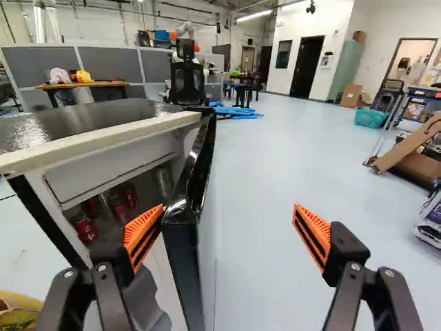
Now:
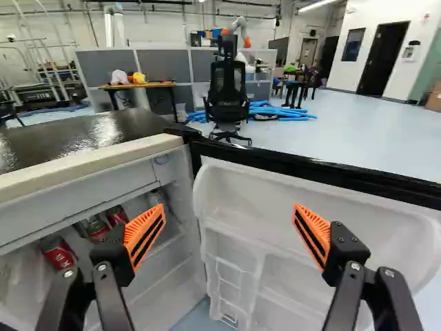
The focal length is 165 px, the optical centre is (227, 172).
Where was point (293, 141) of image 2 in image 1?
[248, 135]
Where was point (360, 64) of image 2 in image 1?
[290, 71]
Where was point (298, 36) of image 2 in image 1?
[237, 44]
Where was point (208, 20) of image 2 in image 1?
[148, 20]
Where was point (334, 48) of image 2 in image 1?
[269, 56]
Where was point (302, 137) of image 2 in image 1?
[255, 132]
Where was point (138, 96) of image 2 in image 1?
[82, 97]
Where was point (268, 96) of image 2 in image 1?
[220, 97]
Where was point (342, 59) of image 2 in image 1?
[276, 66]
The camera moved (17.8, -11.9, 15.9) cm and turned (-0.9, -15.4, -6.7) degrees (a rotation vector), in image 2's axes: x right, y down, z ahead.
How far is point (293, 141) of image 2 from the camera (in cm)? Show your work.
Match in image 1: (248, 135)
Lens distortion: small
Without the rotation = (248, 135) rotated by (0.9, 15.4, 6.7) degrees = (301, 135)
Shift in x = 301 - 293 = 8 px, too small to triangulate
Depth ≈ 236.0 cm
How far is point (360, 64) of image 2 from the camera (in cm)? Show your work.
Match in image 1: (290, 71)
Lens distortion: small
Without the rotation = (290, 71) rotated by (0.9, 15.4, 6.7) degrees = (364, 62)
Shift in x = 364 - 360 = 4 px, too small to triangulate
Depth ≈ 526.9 cm
